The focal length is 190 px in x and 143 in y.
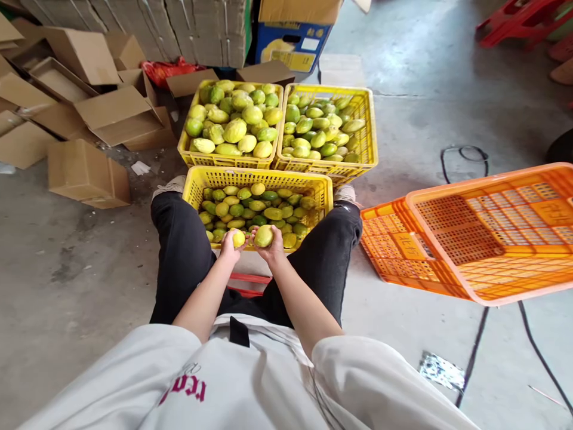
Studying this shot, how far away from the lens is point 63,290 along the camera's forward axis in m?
0.579

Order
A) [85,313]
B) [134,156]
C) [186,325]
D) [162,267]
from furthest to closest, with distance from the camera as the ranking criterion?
[134,156]
[85,313]
[162,267]
[186,325]

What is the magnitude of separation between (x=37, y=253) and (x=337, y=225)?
127.5cm

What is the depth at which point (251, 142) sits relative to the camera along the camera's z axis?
60.0cm

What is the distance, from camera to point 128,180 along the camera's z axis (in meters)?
0.735

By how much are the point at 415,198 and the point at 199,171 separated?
27.04 inches

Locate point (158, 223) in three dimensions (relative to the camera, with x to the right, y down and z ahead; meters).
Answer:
(-0.306, 0.028, 0.388)

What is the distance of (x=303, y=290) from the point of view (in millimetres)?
371

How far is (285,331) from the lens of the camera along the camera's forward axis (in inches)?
13.21

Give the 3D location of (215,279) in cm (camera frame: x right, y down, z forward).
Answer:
(-15.0, 18.2, 36.9)

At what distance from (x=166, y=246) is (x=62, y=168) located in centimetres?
62.6

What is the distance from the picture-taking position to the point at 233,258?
1.469 ft

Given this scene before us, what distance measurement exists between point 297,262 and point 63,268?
40.65 inches

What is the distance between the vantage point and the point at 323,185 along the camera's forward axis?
695 mm

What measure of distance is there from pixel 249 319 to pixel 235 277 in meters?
0.340

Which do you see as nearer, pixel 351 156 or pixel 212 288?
pixel 212 288

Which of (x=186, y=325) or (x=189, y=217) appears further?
(x=189, y=217)

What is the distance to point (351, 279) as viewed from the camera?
0.860 meters

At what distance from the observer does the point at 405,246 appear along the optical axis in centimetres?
74.3

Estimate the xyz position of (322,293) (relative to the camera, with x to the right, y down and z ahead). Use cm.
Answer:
(6.7, 20.8, 40.5)

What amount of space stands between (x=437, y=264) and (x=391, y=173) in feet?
2.047

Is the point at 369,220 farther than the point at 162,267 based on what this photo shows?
Yes

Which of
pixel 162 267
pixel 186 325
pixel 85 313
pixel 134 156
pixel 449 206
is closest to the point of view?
pixel 186 325
